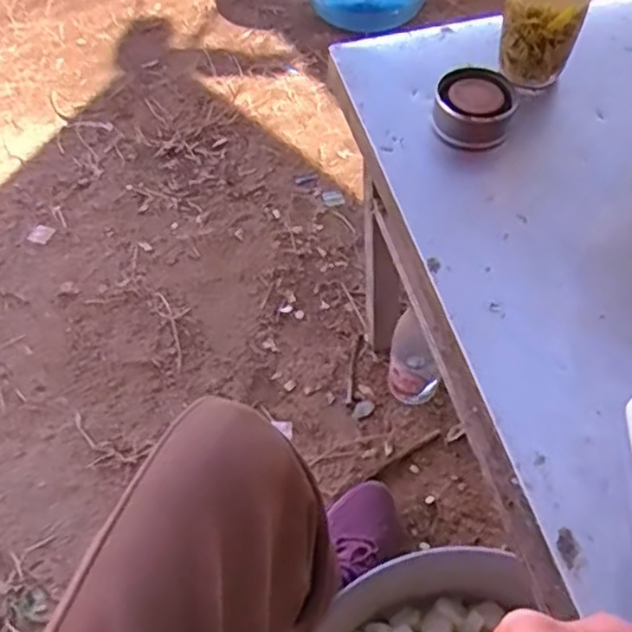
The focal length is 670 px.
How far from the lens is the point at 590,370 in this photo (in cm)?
45.0

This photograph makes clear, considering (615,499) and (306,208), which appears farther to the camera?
(306,208)

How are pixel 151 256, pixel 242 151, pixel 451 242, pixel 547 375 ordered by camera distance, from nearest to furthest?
pixel 547 375 → pixel 451 242 → pixel 151 256 → pixel 242 151

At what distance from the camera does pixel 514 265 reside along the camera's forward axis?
501 mm

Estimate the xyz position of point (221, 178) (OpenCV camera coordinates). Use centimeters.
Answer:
(-18.1, -26.4, 128.0)

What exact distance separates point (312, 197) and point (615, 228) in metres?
0.768

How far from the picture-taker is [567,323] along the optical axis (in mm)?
473

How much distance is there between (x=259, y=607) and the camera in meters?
0.453

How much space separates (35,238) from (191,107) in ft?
1.396

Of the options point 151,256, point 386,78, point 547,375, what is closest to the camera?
point 547,375

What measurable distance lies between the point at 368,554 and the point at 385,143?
19.16 inches

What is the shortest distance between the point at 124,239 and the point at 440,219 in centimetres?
78.9

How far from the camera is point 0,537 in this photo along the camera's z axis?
90.9 centimetres

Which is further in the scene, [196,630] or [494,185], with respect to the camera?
[494,185]

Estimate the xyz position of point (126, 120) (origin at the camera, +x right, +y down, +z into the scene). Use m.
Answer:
(-0.399, -0.413, 1.406)

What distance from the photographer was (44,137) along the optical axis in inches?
54.07

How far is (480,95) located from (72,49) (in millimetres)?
1283

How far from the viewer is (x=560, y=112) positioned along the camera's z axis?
1.963ft

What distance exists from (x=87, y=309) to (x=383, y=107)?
2.234 ft

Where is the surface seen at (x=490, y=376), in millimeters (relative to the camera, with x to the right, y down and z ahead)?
(117, 40, 452)

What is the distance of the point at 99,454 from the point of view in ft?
3.155

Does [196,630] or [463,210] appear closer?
[196,630]

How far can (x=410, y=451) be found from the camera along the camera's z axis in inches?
37.75
